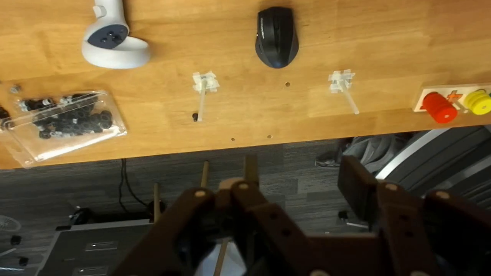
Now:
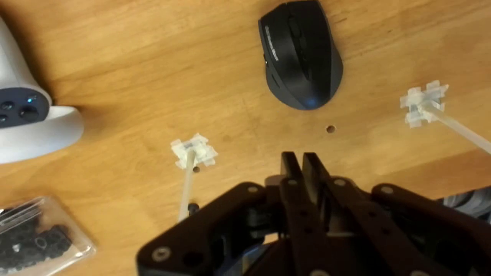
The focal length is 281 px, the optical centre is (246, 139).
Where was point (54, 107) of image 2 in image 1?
[129, 37]
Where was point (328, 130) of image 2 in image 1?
[286, 84]
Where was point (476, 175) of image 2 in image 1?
[362, 127]
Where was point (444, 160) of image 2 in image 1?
[346, 115]
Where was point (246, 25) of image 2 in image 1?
[252, 15]
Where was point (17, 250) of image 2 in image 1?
[75, 122]
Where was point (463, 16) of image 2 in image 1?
[368, 38]
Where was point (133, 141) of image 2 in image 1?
[170, 67]
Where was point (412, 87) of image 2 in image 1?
[336, 70]
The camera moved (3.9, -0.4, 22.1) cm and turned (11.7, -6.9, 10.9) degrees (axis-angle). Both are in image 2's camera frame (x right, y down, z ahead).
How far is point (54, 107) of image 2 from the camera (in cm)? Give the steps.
Match in image 1: (129, 37)
Lens distortion: small
Without the rotation = (129, 37) rotated by (-11.7, 6.9, -10.9) degrees = (161, 119)
Disparity in x = 161 - 54 = 107 px
Pixels from centre = 161 - 246 = -85 px
Depth = (focal length · move right - pixels from centre · move ahead) / disparity = (281 · 3.9 - (-85) · 22.1) / 107 = (1095.9 - (-1878.5)) / 107 = 2974.4 / 107 = 27.8 cm
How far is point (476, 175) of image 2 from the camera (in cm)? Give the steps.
Match in image 1: (362, 127)
Lens distortion: small
Without the rotation = (362, 127) rotated by (-11.7, 6.9, -10.9) degrees = (405, 159)
Disparity in x = 405 - 476 = -71 px
Pixels from centre = 405 - 246 = 159 px
Depth = (focal length · move right - pixels from centre · move ahead) / disparity = (281 · 3.9 - 159 · 22.1) / (-71) = (1095.9 - 3513.9) / (-71) = -2418 / (-71) = 34.1 cm
